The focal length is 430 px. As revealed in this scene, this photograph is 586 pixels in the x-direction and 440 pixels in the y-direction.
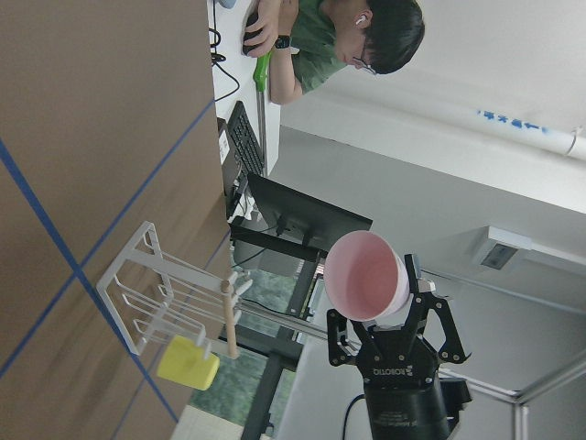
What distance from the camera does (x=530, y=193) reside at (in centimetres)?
224.9

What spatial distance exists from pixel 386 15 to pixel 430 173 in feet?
4.166

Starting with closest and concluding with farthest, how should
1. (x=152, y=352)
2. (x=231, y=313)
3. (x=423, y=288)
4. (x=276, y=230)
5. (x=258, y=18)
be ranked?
(x=423, y=288) < (x=231, y=313) < (x=152, y=352) < (x=258, y=18) < (x=276, y=230)

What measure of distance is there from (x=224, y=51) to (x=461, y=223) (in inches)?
77.45

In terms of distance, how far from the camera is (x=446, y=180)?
233.3 cm

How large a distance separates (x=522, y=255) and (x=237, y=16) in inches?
86.64

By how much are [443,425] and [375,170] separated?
209.8 centimetres

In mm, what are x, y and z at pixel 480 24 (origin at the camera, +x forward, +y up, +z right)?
(2314, 1080, 1018)

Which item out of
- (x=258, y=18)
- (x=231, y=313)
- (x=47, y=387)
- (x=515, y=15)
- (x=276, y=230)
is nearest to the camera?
(x=47, y=387)

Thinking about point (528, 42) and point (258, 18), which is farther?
point (528, 42)

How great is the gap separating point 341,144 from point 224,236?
145.5 cm

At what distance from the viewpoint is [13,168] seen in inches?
15.68

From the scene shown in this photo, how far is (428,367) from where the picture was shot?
1.433 feet

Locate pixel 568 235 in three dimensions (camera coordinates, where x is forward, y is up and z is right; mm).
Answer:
(2351, -70, 1521)

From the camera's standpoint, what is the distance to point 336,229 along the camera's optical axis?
1103 millimetres

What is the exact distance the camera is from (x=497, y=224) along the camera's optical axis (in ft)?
8.048

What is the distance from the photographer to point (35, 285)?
0.474 meters

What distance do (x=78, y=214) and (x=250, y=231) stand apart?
747 mm

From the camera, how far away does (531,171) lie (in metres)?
2.333

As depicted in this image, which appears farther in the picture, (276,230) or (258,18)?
(276,230)

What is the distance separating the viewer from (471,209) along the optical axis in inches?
95.76

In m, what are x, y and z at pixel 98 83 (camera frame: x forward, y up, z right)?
(0.474, 0.155, -0.218)

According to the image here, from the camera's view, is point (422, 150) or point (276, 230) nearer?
point (276, 230)
